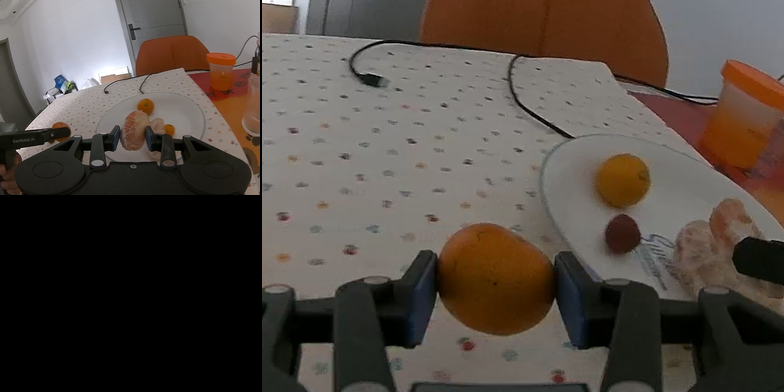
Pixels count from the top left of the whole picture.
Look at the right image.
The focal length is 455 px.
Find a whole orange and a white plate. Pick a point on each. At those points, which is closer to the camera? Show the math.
Whole orange: at (495, 278), depth ~ 13.0 cm
White plate: at (571, 167), depth ~ 31.0 cm
Comparison: 13.0 < 31.0
Closer: whole orange
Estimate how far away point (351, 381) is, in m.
0.062
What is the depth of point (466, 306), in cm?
13.2
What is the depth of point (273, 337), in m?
0.072
